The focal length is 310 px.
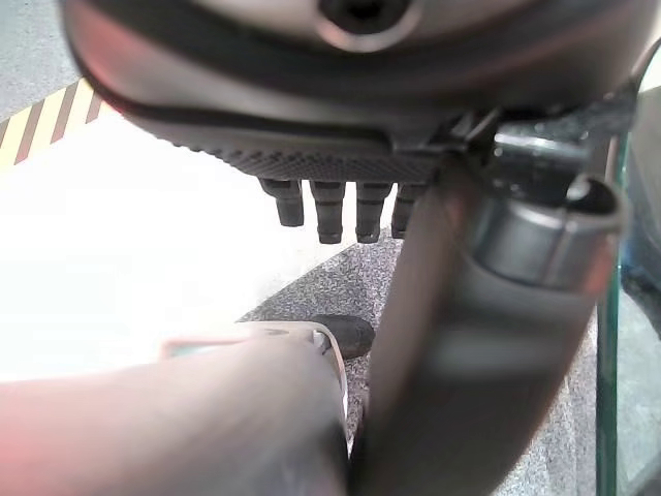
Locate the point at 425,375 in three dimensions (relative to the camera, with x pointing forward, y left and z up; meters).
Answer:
(0.075, -0.019, -0.028)

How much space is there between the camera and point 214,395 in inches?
4.20

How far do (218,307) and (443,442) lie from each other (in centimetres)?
50.9

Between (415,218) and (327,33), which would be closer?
(327,33)

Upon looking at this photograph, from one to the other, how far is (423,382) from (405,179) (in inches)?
1.99

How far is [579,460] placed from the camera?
1.634 feet

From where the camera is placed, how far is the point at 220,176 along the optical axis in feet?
1.864

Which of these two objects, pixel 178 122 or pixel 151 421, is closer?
pixel 178 122

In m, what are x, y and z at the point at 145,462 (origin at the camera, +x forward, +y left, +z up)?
(0.077, 0.050, -0.050)

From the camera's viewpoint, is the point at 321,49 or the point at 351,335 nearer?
the point at 321,49

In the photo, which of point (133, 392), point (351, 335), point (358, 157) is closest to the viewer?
point (358, 157)

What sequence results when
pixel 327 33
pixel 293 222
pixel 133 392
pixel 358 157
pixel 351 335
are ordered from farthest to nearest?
pixel 351 335, pixel 293 222, pixel 133 392, pixel 358 157, pixel 327 33

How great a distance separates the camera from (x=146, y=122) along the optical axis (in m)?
0.066

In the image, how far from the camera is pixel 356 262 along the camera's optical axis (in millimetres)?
559

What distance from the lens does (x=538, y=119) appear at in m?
0.054

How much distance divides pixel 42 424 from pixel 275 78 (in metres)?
0.093

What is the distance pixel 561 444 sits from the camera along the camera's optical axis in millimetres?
505

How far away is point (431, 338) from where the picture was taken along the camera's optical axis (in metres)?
0.072

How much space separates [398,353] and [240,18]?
77mm

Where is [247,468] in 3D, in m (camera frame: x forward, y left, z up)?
(0.088, 0.028, -0.058)

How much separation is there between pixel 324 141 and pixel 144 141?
2.123 feet

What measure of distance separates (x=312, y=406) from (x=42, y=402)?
80 mm

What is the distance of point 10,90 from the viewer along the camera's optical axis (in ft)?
1.786
